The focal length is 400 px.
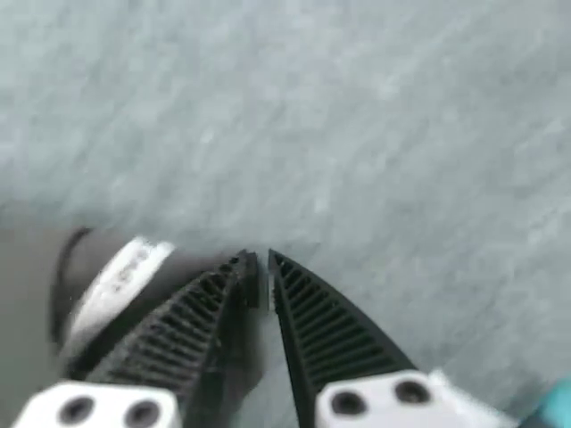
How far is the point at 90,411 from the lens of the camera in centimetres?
7.3

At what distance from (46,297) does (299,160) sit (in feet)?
0.272

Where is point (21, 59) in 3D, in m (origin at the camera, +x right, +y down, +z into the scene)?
(-0.078, -0.045, 0.116)

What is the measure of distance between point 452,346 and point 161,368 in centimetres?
9.7

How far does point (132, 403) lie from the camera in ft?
0.236

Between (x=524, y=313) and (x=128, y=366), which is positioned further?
(x=524, y=313)

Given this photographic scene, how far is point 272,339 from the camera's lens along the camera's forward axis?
13.1 cm

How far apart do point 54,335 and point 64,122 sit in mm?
61

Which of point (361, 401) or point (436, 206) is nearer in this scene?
point (361, 401)

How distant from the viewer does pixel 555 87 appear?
138 millimetres

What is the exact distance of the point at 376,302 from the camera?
0.436 ft

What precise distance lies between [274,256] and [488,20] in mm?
105

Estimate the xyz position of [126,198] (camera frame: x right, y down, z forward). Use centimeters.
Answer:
(-5.0, -0.5, 12.1)

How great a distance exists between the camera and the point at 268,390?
133 millimetres

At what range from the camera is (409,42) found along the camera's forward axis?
0.426 feet

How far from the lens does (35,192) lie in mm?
118

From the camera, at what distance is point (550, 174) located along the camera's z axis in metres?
0.140

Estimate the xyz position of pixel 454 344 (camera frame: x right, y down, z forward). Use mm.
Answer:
(55, 44, 137)

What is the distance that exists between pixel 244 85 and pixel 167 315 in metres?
0.071

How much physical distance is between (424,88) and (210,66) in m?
0.069
